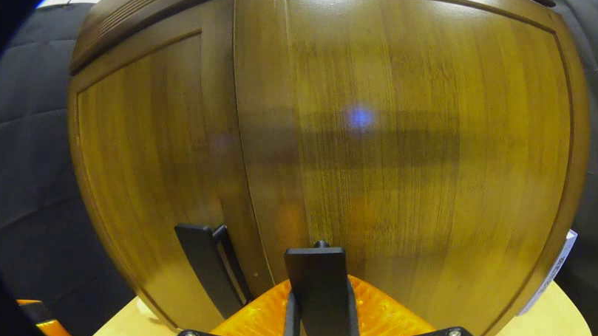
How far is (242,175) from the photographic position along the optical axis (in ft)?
0.56

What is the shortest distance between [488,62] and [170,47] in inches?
9.60

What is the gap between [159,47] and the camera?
15.4 cm

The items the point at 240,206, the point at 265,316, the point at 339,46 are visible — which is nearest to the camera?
the point at 265,316

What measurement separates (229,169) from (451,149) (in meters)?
0.16

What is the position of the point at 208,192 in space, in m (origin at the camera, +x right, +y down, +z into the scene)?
(-0.074, 0.022, 0.183)

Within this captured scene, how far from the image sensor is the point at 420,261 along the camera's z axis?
0.534 ft

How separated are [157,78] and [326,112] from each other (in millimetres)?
149

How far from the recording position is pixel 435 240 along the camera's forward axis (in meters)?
0.15

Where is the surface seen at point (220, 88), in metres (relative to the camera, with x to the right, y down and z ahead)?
(-0.057, -0.064, 0.154)

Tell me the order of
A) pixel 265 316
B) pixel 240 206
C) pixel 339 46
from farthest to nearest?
pixel 240 206
pixel 339 46
pixel 265 316

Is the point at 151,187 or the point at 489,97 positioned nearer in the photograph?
the point at 489,97

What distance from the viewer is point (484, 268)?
0.492 ft

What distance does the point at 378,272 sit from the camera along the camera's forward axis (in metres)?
0.17

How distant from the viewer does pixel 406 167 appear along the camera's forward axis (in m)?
0.14

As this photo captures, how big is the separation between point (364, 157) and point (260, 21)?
13.1cm

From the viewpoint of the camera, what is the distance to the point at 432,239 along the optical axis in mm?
155

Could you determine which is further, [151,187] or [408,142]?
[151,187]

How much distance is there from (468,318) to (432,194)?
212 mm

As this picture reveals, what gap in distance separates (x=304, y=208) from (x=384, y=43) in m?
0.14

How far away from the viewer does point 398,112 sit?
13.6 cm

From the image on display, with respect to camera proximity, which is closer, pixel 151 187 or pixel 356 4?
pixel 356 4

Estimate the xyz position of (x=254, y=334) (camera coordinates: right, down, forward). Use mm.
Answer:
(-22, 83, 78)
